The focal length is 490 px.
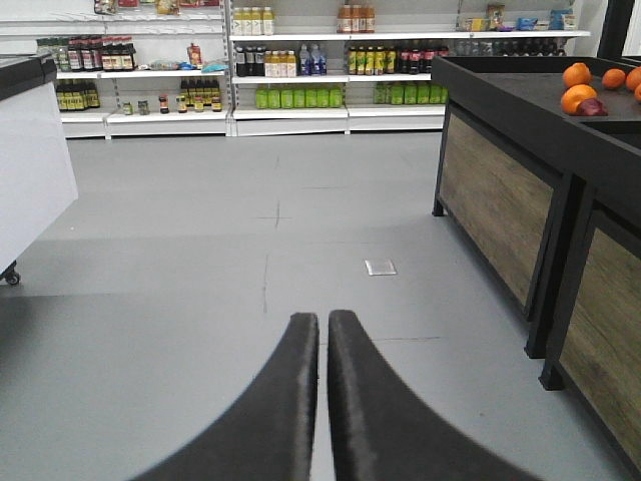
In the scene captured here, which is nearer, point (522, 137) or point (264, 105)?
point (522, 137)

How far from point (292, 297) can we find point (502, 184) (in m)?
0.85

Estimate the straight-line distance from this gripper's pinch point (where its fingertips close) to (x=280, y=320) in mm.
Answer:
1668

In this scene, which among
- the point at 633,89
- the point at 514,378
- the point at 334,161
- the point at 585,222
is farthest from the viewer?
the point at 334,161

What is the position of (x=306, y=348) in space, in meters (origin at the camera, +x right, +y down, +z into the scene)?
(-0.002, 0.024, 0.097)

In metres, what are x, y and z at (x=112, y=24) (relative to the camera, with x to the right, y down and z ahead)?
(-1.634, -1.597, 3.986)

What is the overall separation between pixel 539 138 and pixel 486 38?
3.01 metres

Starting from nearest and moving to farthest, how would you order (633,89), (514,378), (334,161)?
(514,378)
(633,89)
(334,161)

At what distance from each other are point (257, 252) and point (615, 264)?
1.46m

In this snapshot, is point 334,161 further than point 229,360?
Yes

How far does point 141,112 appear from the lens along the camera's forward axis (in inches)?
155.59

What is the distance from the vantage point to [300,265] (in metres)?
2.10

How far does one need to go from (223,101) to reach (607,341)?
361.6 cm

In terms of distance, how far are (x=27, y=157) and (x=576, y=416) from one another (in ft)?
5.76

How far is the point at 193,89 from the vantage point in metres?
4.01

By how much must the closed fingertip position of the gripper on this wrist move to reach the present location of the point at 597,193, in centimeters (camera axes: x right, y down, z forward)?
(63.7, -10.1, 102.3)

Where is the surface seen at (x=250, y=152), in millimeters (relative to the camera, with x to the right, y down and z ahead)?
(-487, -522, 3584)

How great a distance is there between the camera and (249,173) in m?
3.18

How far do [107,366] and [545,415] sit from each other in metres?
1.28

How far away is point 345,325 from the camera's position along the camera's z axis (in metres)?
0.11

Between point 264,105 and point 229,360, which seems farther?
point 264,105

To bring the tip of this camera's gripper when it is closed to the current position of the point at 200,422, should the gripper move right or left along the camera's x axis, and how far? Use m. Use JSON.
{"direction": "left", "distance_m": 0.316}

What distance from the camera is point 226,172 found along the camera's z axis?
3.18 metres

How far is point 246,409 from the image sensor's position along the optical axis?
77mm

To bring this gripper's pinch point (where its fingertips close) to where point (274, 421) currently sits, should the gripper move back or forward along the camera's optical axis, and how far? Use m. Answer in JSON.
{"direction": "back", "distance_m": 0.047}

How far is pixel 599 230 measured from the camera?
1137 mm

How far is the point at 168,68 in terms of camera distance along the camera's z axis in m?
3.87
